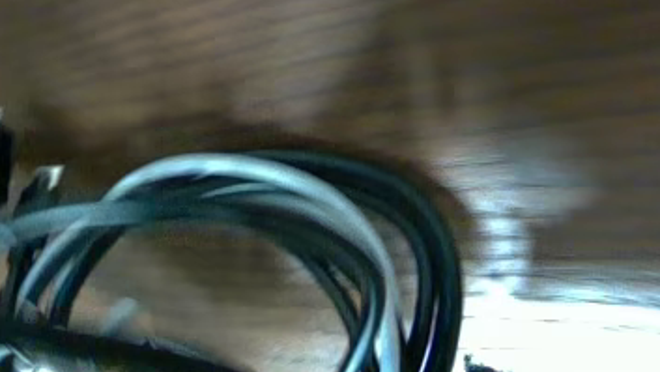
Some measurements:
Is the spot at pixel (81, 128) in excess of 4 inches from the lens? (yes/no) Yes
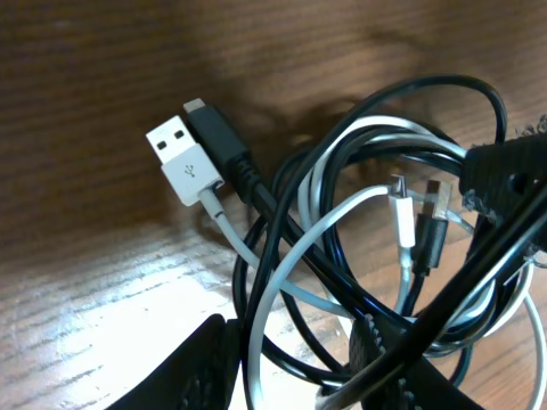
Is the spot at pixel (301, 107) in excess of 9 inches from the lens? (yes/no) No
